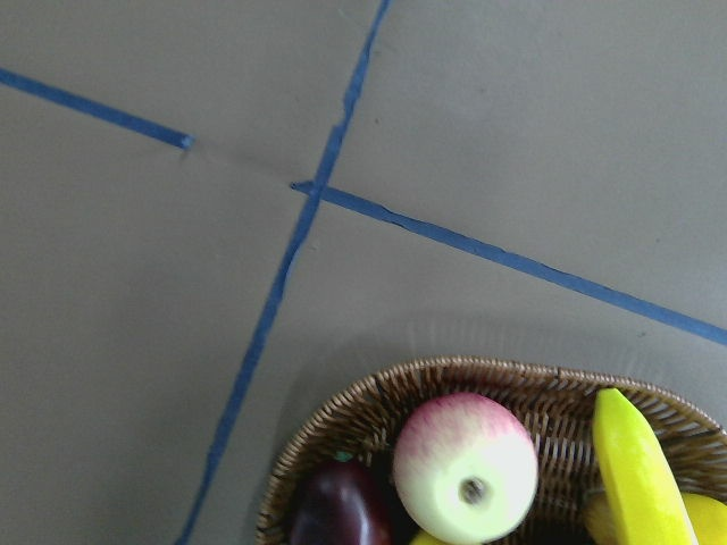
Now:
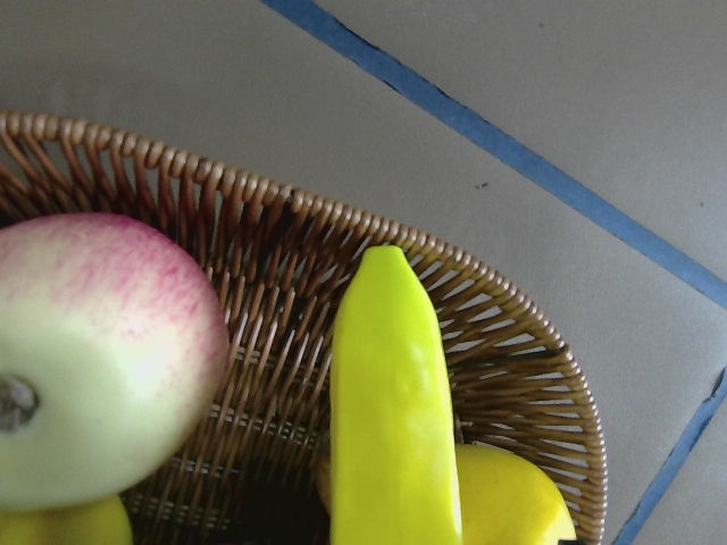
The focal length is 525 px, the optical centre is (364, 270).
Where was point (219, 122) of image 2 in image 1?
[491, 328]
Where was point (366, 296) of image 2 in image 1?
[610, 419]
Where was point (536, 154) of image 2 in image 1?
[671, 311]
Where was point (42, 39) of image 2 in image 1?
[402, 305]
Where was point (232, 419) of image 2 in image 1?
hidden
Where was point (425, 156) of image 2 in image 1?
[605, 324]
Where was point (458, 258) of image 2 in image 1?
[648, 388]
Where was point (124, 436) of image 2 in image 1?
[519, 502]
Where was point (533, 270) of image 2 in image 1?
[685, 379]
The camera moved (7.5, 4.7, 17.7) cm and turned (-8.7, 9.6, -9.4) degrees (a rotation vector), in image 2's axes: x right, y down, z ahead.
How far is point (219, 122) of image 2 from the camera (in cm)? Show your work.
Match in image 1: (491, 328)
Lens distortion: small
Corrected for the turn = (491, 328) rotated by (8.7, -9.6, 9.4) degrees = (396, 260)
Disparity in x = 396 - 219 = 177 px
Pixels from centre = 396 - 364 = 32 px
Depth = (focal length * move right - pixels from centre * move ahead) / disparity = (525 * 7.5 - 32 * 17.7) / 177 = (3937.5 - 566.4) / 177 = 3371.1 / 177 = 19.0 cm
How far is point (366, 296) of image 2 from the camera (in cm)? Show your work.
Match in image 1: (610, 419)
Lens distortion: small
Corrected for the turn = (610, 419) rotated by (8.7, -9.6, 9.4) degrees = (485, 358)
Disparity in x = 485 - 366 = 119 px
Pixels from centre = 485 - 364 = 121 px
Depth = (focal length * move right - pixels from centre * move ahead) / disparity = (525 * 7.5 - 121 * 17.7) / 119 = (3937.5 - 2141.7) / 119 = 1795.8 / 119 = 15.1 cm
